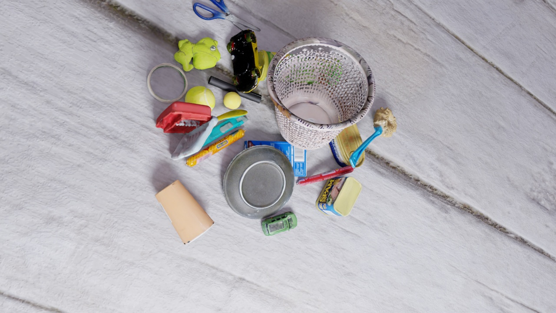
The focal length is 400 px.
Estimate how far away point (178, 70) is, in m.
0.87
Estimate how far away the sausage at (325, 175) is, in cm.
99.9
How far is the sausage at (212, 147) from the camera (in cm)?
90.8
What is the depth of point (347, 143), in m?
1.01
